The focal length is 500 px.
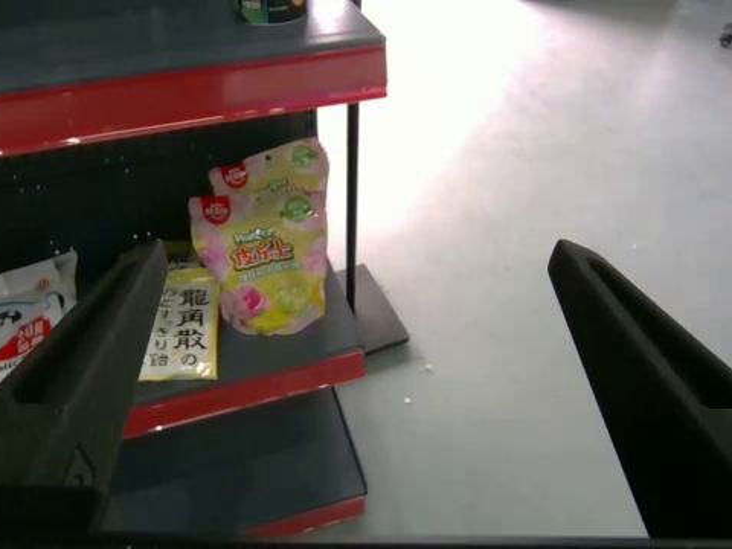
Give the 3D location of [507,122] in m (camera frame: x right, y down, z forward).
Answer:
(0.580, -0.637, 2.168)

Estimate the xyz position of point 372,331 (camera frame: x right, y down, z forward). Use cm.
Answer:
(1.2, 15.3, 134.4)

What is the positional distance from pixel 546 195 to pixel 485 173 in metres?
0.229

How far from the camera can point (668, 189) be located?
1944 mm

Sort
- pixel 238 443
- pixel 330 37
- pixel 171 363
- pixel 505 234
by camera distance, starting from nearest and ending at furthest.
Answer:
pixel 330 37 → pixel 171 363 → pixel 238 443 → pixel 505 234

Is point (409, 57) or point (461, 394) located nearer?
point (461, 394)

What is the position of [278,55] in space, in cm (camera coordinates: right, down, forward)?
(-6.8, -16.6, 37.5)

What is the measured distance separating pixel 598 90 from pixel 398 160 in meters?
1.140

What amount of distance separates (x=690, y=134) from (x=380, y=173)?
1.343m

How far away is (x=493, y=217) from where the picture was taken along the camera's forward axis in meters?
1.746

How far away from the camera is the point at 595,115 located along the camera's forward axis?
226.6cm

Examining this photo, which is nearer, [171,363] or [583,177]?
[171,363]

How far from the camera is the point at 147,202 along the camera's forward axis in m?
0.767

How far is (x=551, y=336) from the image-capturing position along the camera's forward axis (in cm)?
141.5

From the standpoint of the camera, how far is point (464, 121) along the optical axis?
7.076 ft

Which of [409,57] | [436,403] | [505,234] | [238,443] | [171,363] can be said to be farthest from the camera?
[409,57]

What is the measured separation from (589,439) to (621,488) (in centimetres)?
11.5

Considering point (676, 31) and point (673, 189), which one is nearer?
point (673, 189)

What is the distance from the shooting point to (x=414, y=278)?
4.990 ft

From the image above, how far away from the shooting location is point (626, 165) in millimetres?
2027

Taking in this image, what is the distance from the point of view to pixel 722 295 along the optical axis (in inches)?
63.53

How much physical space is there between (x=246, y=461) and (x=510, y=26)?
2.775 meters

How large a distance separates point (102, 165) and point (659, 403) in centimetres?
79.6
